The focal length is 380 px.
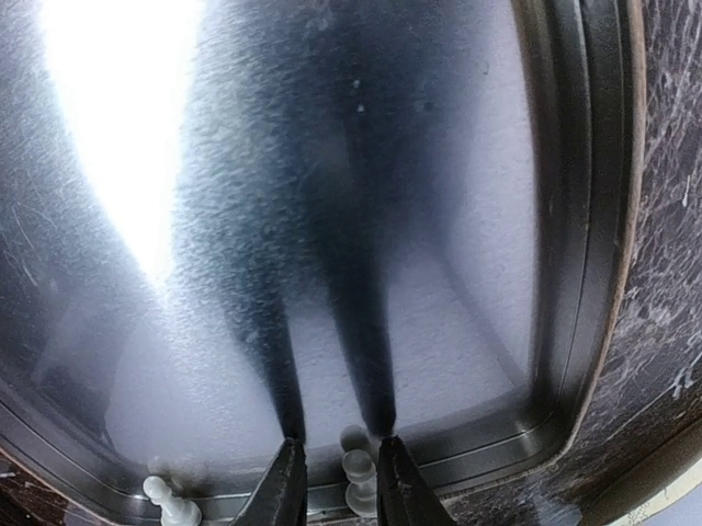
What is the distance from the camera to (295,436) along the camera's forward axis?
91 millimetres

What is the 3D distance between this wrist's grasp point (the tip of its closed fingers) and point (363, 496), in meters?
0.017

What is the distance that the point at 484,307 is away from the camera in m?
0.072

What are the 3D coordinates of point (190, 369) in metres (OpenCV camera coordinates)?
(-0.032, 0.023, 0.075)

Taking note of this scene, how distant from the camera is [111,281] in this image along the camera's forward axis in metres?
0.061

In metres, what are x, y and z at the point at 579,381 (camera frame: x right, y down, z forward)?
(0.058, 0.029, 0.076)

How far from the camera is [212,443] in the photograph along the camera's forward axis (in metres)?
0.092

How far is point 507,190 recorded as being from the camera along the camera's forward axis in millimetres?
58

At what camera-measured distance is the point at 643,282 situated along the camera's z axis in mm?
76

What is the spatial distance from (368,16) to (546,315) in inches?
2.73

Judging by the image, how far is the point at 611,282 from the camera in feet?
0.186

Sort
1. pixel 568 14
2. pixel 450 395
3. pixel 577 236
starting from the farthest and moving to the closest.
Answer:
pixel 450 395 > pixel 577 236 > pixel 568 14

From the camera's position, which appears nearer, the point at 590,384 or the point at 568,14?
the point at 568,14

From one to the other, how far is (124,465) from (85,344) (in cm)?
6.2

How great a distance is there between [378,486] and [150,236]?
78mm

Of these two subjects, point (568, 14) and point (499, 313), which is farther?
point (499, 313)

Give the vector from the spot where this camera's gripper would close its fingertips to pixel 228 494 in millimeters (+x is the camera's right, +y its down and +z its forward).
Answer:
(-40, 29, 18)

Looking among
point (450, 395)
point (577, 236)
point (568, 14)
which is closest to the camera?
point (568, 14)

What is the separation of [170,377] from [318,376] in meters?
0.033

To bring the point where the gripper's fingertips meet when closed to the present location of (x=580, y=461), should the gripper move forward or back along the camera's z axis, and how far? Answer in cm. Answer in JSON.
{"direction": "forward", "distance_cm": 4.3}

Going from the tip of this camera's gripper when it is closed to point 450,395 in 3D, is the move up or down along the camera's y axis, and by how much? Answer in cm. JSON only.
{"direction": "up", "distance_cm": 2.0}

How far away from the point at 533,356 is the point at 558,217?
38 millimetres

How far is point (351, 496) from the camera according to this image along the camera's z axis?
0.315 ft

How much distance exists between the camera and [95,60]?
41mm

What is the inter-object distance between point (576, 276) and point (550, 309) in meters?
0.010

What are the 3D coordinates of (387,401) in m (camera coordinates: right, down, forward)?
(0.011, 0.033, 0.086)
